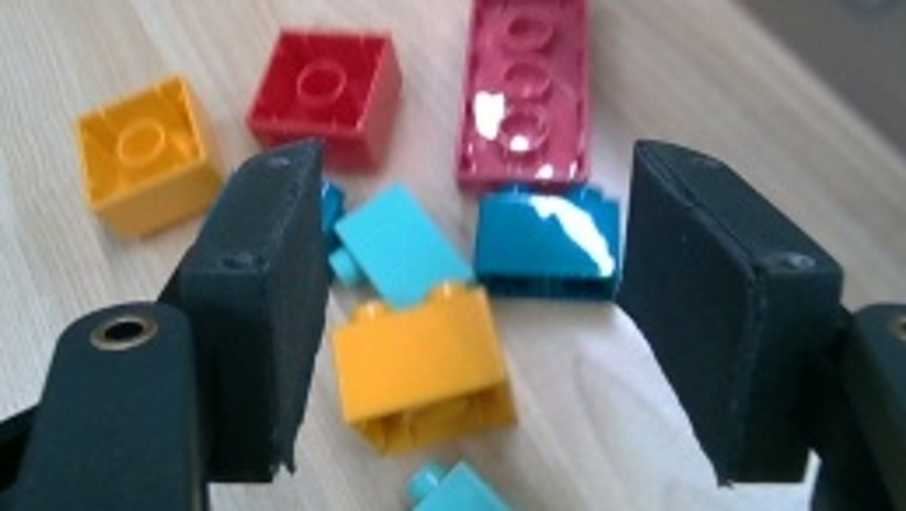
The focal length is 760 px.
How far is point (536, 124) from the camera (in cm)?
19.1
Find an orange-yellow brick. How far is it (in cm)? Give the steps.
Location: (418, 355)
Edge pixels: (340, 387), (497, 350)
Span in pixels = sqrt((497 - 340)**2 + (387 - 350)**2) = 161 px
Real span ~ 3.0 cm
Distance = focal length * real span / span in pixels = 760 * 3.0 / 161 = 14.2 cm
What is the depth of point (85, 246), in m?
0.21
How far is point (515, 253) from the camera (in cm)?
16.7
